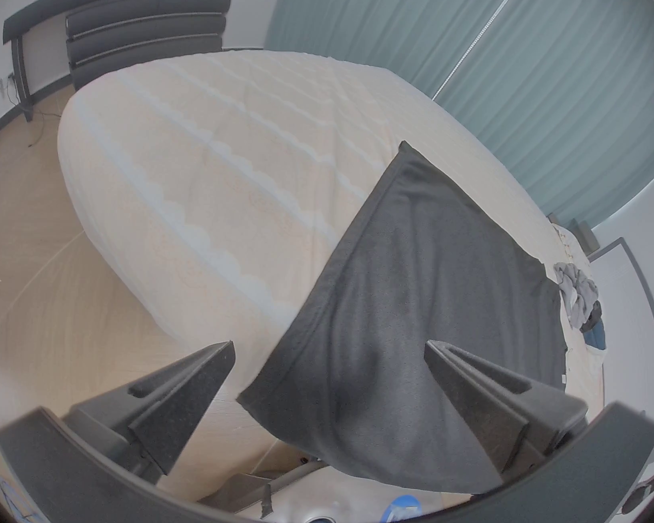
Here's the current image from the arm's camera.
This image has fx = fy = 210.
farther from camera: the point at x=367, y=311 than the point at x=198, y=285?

Yes

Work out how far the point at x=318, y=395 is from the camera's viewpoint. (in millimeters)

122 mm

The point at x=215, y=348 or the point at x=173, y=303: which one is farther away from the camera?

The point at x=173, y=303

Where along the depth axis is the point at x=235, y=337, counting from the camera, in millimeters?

122 mm

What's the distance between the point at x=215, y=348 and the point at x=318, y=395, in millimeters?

75 mm

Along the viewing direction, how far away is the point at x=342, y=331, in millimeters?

143 mm

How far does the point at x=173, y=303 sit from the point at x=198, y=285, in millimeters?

24 mm

